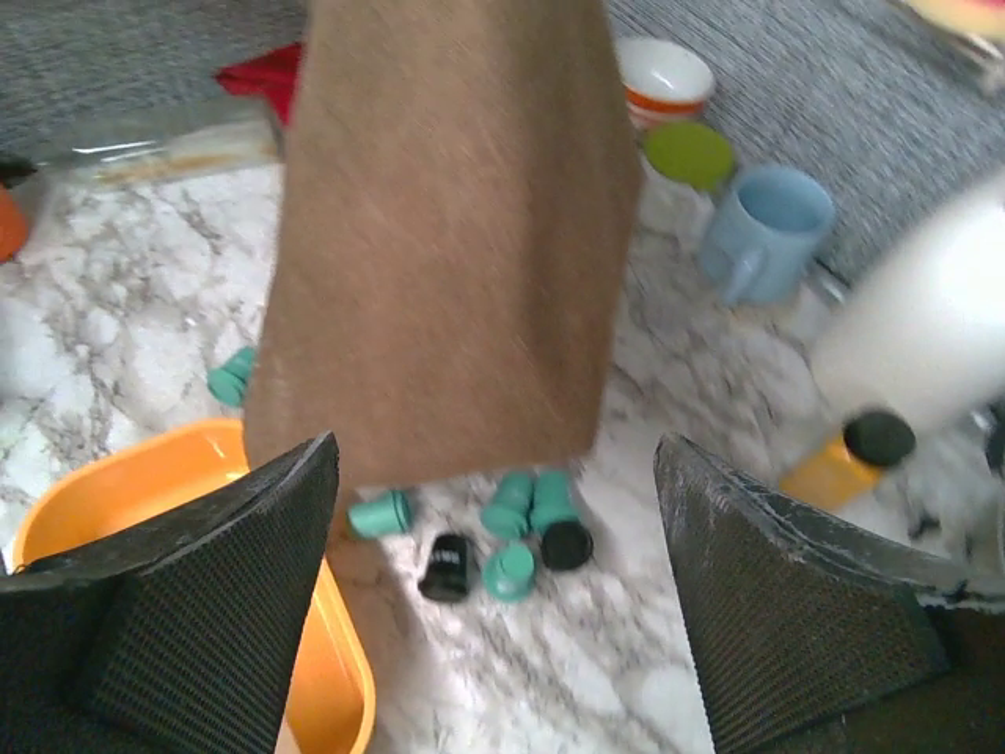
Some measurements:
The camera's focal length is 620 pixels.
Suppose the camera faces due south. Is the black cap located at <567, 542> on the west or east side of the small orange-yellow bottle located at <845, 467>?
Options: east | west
east
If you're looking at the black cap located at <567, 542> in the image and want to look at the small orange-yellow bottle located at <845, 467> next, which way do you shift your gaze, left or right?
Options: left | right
right
